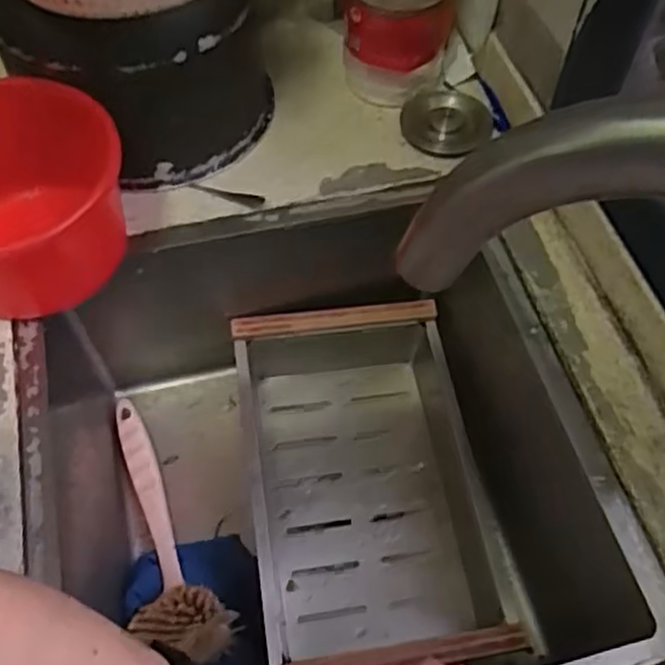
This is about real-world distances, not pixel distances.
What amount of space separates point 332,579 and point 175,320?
0.28 metres

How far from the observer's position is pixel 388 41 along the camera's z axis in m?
0.64

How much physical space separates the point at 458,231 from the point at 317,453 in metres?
0.51

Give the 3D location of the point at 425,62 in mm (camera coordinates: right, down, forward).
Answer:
(85, -243, 666)

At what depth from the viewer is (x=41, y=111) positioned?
1.783ft

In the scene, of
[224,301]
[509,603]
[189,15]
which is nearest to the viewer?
[189,15]

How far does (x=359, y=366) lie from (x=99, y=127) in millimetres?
346

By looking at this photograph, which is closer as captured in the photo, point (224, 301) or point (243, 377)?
point (224, 301)

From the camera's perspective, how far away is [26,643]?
267 mm

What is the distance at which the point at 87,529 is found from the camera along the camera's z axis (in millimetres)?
614

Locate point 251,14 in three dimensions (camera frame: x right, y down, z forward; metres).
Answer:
(-0.064, -0.251, 0.590)

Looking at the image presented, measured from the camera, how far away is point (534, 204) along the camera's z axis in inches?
7.64

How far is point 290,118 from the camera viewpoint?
69.3cm

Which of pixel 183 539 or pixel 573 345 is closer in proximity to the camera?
pixel 573 345

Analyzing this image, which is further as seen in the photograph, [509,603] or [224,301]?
[224,301]

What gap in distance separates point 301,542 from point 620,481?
29.8cm

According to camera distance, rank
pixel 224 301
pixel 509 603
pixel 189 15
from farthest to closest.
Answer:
pixel 224 301
pixel 509 603
pixel 189 15

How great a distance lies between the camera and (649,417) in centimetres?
50.6

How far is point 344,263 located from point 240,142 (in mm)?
142

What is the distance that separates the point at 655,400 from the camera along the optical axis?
0.52 m

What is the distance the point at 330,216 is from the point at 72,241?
0.21 metres

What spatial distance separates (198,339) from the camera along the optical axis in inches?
27.53

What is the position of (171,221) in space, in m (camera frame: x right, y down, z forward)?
(-0.136, -0.092, 0.616)
